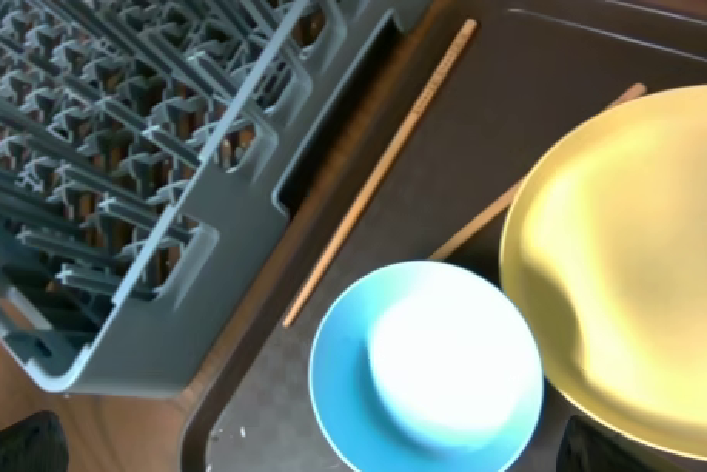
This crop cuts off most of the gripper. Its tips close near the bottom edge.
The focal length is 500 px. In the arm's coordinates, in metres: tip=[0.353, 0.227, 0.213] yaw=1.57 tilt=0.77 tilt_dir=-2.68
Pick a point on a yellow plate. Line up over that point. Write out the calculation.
Yellow plate: at (653, 239)
Spot straight below the gripper: (456, 420)
Error right in the image ≈ 0.109 m
Error up in the image ≈ 0.094 m
Image right, in the arm's axes = (cos(yaw), sin(yaw)) = (cos(1.57), sin(1.57)) = (0.001, 1.000)
Image up, in the arm's axes = (-sin(yaw), cos(yaw)) = (-1.000, 0.001)
Move = error right × image right + error up × image up = 0.109 × (0.001, 1.000) + 0.094 × (-1.000, 0.001) = (-0.094, 0.109) m
Target = tip + move = (0.353, 0.227) + (-0.094, 0.109) = (0.259, 0.336) m
Length of the move = √((-0.094)² + 0.109²) = 0.144 m
Lined up to begin with (within 0.02 m)? 0.144 ≥ 0.02, so no
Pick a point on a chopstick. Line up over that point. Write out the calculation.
Chopstick: at (461, 39)
Spot straight below the gripper: (456, 420)
Error right in the image ≈ 0.021 m
Error up in the image ≈ 0.242 m
Image right, in the arm's axes = (cos(yaw), sin(yaw)) = (cos(1.57), sin(1.57)) = (0.001, 1.000)
Image up, in the arm's axes = (-sin(yaw), cos(yaw)) = (-1.000, 0.001)
Move = error right × image right + error up × image up = 0.021 × (0.001, 1.000) + 0.242 × (-1.000, 0.001) = (-0.242, 0.021) m
Target = tip + move = (0.353, 0.227) + (-0.242, 0.021) = (0.111, 0.248) m
Length of the move = √((-0.242)² + 0.021²) = 0.243 m
Lined up to begin with (within 0.02 m)? 0.243 ≥ 0.02, so no
